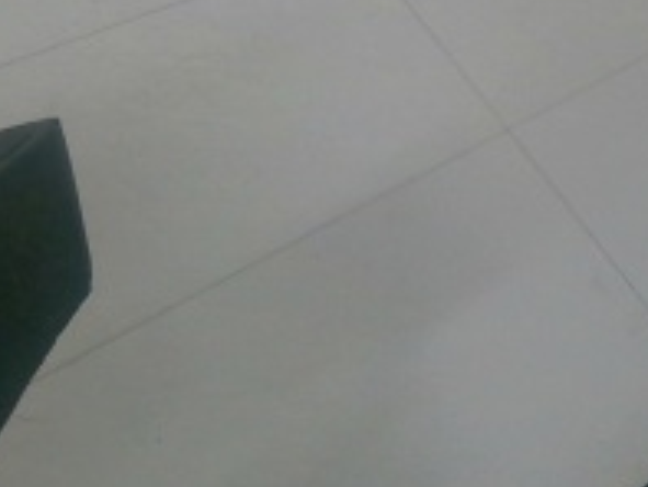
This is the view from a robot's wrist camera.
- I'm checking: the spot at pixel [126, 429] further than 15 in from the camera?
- nope
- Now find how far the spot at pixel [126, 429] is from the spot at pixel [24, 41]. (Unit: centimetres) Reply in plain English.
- The vector from the spot at pixel [24, 41] to the spot at pixel [126, 429] has a length of 12.5 cm.
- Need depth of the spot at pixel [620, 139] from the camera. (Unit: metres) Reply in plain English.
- Looking through the camera, the spot at pixel [620, 139] is about 0.233 m away.
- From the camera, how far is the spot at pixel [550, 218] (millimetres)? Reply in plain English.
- The spot at pixel [550, 218] lies at roughly 218 mm from the camera.
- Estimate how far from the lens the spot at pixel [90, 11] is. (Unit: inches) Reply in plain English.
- Looking through the camera, the spot at pixel [90, 11] is about 9.2 in away.
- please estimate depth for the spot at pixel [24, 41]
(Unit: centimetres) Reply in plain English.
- From the viewpoint of this photo, the spot at pixel [24, 41] is 22.7 cm away.
